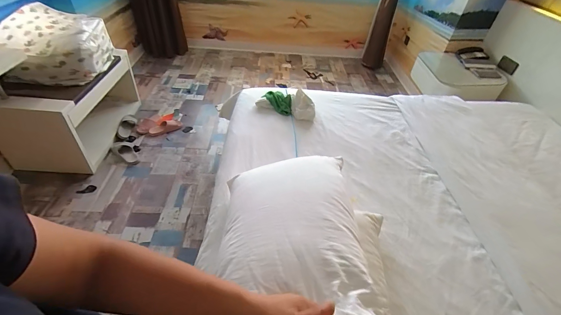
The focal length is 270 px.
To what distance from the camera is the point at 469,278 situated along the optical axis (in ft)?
2.863

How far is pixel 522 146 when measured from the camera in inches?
53.01

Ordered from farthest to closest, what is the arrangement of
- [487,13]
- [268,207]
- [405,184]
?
[487,13], [405,184], [268,207]

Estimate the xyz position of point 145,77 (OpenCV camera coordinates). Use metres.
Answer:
(-1.136, -0.674, 2.297)

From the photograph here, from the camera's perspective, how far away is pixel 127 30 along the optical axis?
2.362 m

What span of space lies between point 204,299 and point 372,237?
2.007ft

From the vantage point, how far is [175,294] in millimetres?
360

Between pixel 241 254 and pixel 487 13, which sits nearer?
pixel 241 254

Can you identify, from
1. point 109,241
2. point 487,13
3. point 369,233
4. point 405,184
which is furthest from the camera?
point 487,13

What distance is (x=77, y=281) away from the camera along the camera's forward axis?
34.0 cm

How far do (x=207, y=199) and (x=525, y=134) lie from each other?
1734 mm

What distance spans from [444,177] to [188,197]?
131.0 centimetres

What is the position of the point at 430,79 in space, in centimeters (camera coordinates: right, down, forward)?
(113.8, -59.3, 206.8)

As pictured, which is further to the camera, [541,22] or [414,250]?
[541,22]

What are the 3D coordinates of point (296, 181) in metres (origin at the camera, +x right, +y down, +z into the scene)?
(0.045, 0.065, 0.742)

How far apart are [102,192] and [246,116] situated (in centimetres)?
92.5

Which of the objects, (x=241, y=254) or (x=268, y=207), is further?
(x=268, y=207)

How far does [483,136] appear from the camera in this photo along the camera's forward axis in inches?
52.16

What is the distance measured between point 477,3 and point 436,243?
5.841 feet

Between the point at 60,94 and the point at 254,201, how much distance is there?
4.470 feet

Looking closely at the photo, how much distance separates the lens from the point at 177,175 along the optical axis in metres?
1.664

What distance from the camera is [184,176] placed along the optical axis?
1.672m

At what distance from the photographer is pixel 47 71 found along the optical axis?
1.339 m
